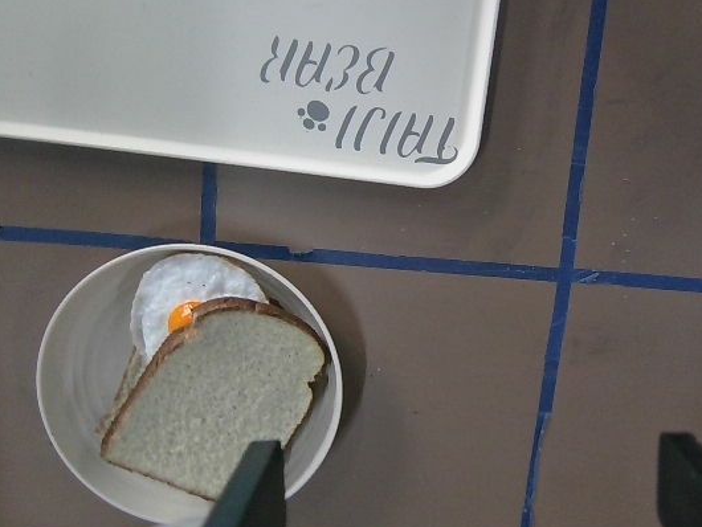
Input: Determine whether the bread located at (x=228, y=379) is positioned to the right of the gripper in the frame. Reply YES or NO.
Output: NO
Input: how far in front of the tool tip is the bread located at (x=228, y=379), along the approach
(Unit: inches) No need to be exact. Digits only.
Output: 9
